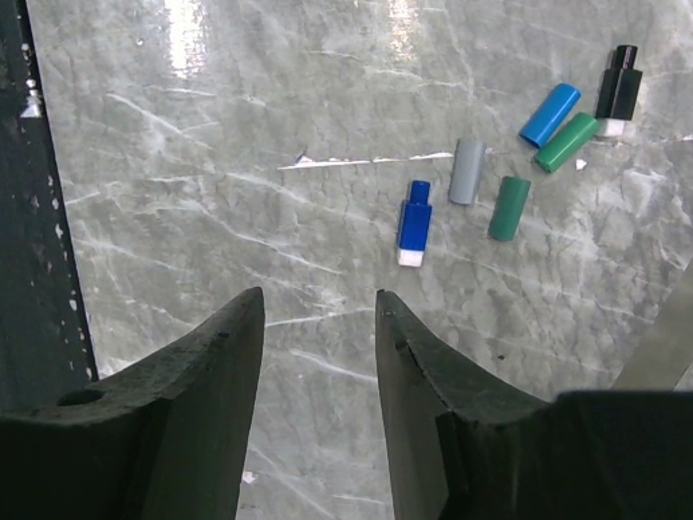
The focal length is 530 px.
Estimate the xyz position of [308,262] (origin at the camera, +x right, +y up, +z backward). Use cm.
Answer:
(-1.9, -0.1, -26.7)

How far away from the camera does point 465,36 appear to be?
240 mm

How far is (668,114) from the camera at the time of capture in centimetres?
25.5

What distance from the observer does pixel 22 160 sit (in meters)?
0.24

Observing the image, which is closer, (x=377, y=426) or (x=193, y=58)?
(x=193, y=58)

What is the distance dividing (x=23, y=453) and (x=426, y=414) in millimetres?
46

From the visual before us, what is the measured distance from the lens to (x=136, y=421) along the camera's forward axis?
61mm

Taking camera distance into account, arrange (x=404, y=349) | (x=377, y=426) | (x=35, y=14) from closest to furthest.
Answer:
(x=404, y=349), (x=35, y=14), (x=377, y=426)

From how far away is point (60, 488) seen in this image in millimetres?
50

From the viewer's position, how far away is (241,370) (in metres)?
0.12

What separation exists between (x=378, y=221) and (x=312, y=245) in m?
0.04

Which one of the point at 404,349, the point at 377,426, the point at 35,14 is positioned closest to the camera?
the point at 404,349

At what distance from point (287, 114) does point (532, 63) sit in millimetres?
118

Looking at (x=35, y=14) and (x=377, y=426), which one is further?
(x=377, y=426)

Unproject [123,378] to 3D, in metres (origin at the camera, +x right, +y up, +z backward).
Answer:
(-0.037, -0.019, -0.086)

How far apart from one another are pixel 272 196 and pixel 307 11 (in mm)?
87

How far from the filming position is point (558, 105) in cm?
24.2

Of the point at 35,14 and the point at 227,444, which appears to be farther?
the point at 35,14

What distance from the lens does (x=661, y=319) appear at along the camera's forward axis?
0.767ft

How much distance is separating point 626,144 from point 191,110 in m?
0.21

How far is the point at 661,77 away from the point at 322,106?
16.4 centimetres

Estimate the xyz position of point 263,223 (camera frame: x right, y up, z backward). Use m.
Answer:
(-0.041, 0.018, -0.260)

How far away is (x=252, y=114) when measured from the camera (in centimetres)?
24.5
